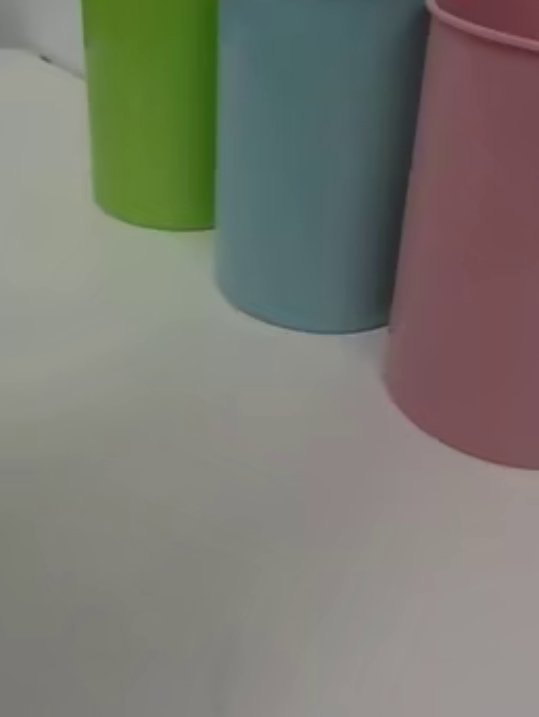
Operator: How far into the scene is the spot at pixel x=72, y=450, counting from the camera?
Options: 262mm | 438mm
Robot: 438mm
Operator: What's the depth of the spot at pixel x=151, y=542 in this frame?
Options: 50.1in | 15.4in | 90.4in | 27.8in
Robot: 15.4in
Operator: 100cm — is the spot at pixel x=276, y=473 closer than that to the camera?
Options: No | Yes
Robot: Yes
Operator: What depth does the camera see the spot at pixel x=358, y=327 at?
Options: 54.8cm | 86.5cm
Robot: 54.8cm
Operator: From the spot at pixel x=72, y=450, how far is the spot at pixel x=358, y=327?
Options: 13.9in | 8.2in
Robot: 8.2in
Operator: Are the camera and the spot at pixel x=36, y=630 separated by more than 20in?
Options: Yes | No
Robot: No
